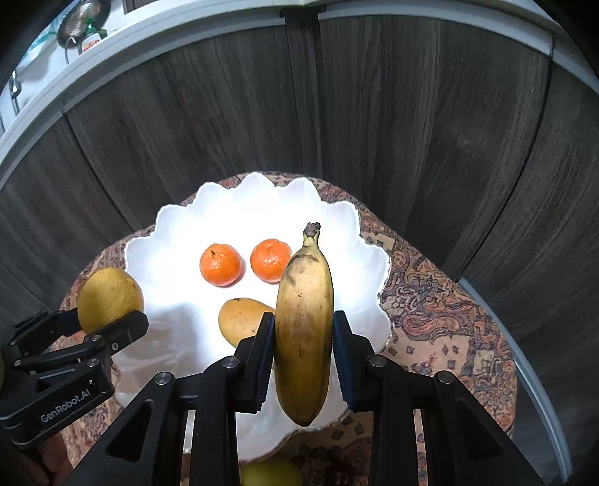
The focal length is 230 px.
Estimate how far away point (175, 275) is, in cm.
25.0
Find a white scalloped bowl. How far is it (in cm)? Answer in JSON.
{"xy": [184, 340], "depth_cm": 21.3}
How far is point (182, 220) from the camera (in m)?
0.258
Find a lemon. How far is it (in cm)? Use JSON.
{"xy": [111, 292], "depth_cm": 11.0}
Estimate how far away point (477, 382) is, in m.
0.155
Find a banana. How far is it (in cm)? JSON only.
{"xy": [304, 297], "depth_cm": 10.9}
